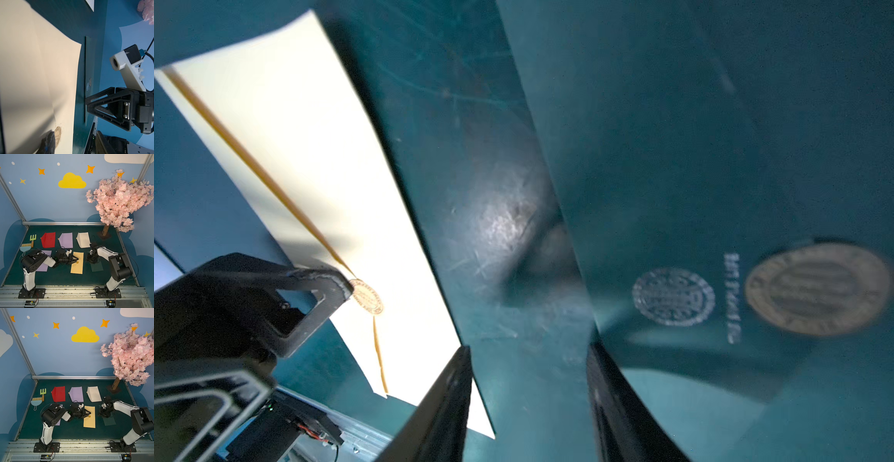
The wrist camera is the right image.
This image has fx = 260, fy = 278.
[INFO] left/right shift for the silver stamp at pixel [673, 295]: Right 4.2 centimeters.
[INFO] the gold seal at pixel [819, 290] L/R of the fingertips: Right.
